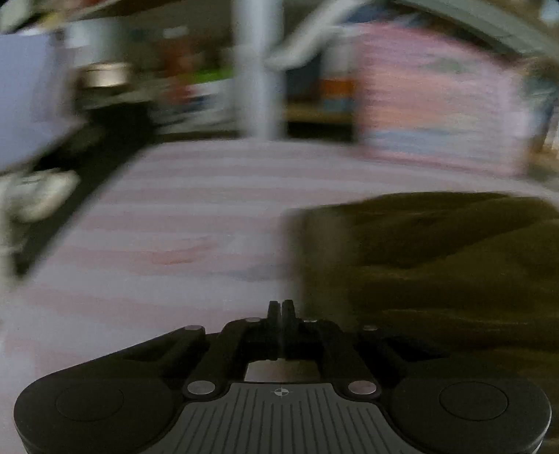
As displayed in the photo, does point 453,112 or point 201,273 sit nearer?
point 201,273

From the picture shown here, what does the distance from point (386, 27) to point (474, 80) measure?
16.6 cm

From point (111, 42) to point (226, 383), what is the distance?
75.8 cm

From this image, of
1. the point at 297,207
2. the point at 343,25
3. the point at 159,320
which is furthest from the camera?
the point at 343,25

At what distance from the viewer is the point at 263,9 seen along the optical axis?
284 millimetres

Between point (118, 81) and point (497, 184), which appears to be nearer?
point (497, 184)

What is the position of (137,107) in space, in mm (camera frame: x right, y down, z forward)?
(-244, -209, 397)

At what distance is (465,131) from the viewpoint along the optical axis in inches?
13.18

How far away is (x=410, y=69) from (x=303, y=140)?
200 mm

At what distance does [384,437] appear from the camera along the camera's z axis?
3.9 centimetres

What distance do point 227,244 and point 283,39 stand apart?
295mm

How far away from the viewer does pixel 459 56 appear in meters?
0.305

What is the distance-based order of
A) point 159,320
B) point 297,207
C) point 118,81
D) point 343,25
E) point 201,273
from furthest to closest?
point 118,81
point 343,25
point 297,207
point 201,273
point 159,320

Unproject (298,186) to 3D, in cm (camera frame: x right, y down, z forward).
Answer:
(2.0, -4.4, 29.7)

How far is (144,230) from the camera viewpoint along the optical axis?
0.246m

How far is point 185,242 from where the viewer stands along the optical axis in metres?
0.232

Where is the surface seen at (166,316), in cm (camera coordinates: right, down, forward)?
(-7.9, 6.2, 17.4)

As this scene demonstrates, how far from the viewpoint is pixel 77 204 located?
26.5cm

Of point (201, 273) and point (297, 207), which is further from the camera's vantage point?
point (297, 207)

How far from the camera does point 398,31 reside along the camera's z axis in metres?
0.304

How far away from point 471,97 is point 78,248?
565 millimetres

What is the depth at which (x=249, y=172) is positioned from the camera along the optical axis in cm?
32.3

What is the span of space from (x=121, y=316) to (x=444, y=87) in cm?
48.1
